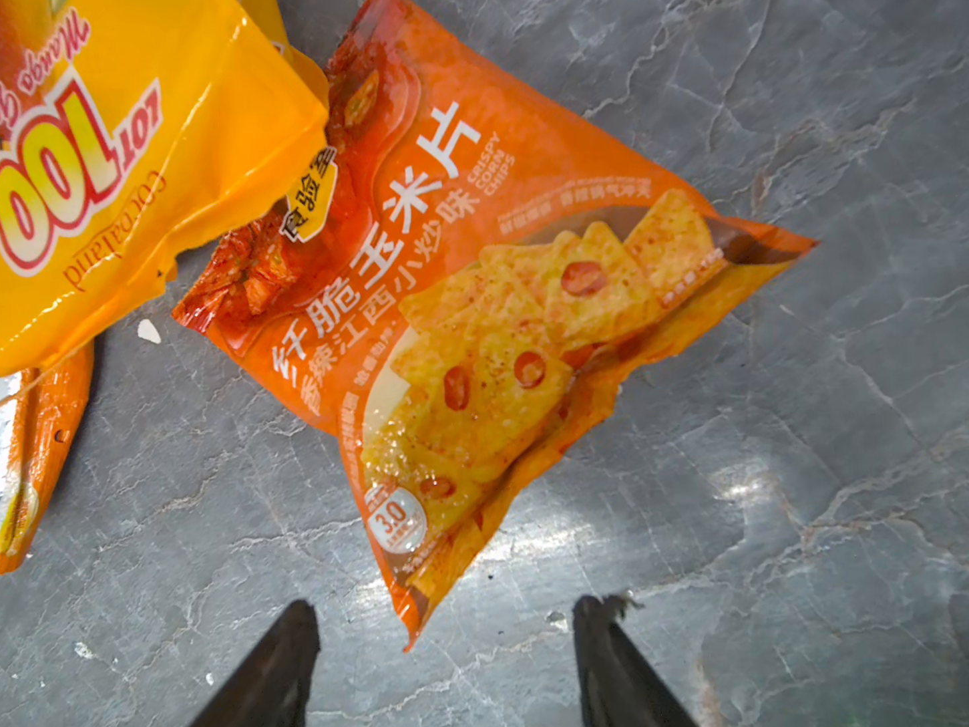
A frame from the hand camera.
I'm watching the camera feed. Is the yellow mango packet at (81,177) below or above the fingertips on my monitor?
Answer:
above
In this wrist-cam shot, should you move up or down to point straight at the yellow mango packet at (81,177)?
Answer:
up
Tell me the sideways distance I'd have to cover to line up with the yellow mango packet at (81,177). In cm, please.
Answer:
left 9.8cm
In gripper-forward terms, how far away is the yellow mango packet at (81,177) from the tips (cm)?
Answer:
about 6.9cm
